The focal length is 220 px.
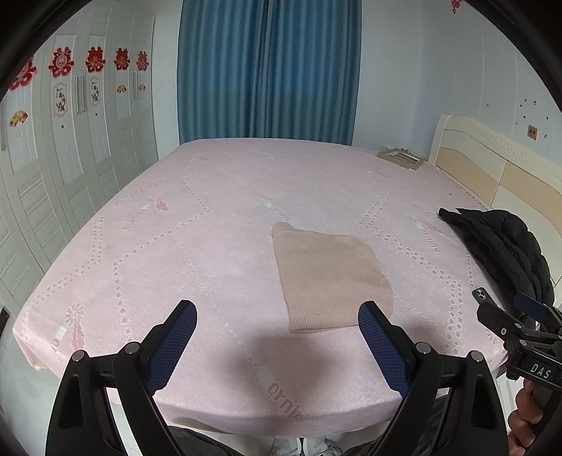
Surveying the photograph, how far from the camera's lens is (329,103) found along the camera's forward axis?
1809 millimetres

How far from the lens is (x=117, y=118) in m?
1.254

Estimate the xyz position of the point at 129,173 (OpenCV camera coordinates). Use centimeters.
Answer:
(-142.2, -67.5, 163.9)

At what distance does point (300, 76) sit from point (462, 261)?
2.044m

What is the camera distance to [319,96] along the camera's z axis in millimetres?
1757

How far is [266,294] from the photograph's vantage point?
410mm

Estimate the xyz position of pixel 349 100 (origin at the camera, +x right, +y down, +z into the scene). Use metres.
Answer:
(0.734, -1.452, 1.761)

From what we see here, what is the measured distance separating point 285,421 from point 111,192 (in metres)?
1.972

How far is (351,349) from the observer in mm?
317

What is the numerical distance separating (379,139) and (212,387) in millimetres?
2549

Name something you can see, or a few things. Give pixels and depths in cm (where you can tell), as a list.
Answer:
- pink bed (196, 246): 51.3 cm
- beige ribbed knit garment (330, 274): 38.9 cm
- black puffy jacket (505, 246)

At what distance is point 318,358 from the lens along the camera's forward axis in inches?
12.08

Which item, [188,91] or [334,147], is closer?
[334,147]

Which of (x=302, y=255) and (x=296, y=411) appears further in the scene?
(x=302, y=255)

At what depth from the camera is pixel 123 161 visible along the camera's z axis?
150.9 centimetres

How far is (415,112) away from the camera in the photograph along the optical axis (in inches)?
67.87

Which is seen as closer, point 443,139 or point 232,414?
point 232,414

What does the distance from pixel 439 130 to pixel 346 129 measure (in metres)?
0.987
